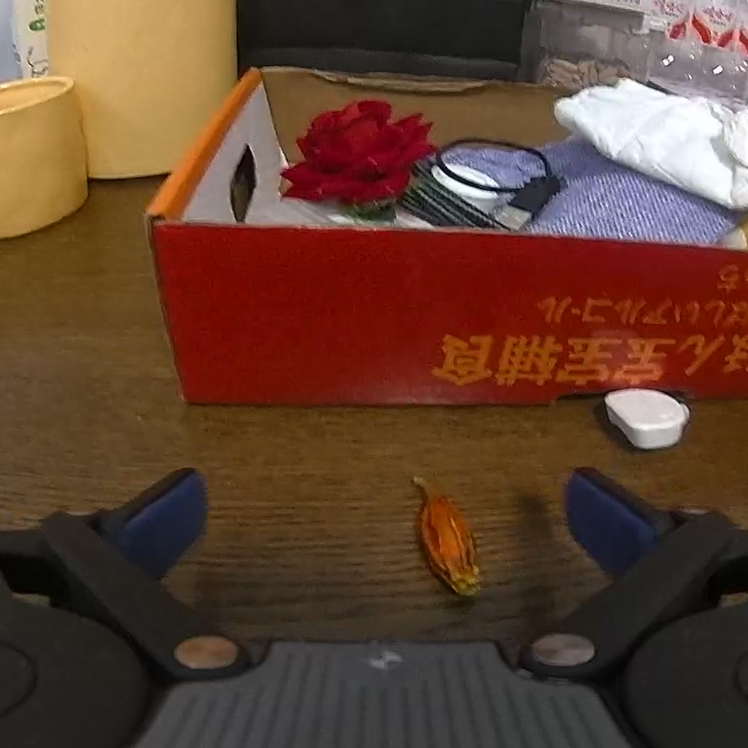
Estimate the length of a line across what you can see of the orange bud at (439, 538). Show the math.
True size ≈ 1.5 cm
Opposite edges: (419, 544), (470, 529)
Apparent size = √((470 - 419)² + (544 - 529)²) = 53 px
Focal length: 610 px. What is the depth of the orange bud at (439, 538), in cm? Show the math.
Depth = focal length · true size / apparent size = 610 · 1.5 / 53 = 17.3 cm
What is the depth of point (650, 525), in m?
0.10
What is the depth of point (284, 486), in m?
0.18
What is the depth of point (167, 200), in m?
0.17
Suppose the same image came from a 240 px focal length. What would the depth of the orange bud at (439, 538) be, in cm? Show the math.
Depth = focal length · true size / apparent size = 240 · 1.5 / 53 = 6.8 cm
